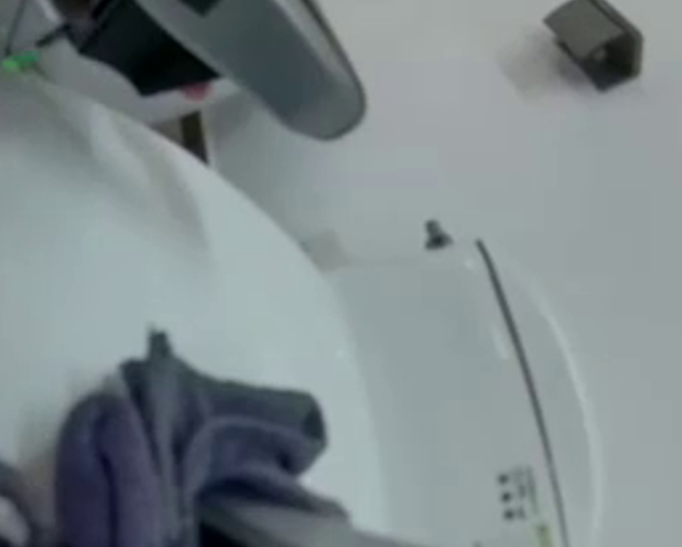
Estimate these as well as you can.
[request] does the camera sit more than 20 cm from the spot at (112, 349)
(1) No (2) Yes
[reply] 1
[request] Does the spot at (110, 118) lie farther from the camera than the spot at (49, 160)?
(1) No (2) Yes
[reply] 2
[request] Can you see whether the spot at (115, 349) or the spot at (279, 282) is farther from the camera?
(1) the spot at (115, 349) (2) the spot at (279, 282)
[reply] 2
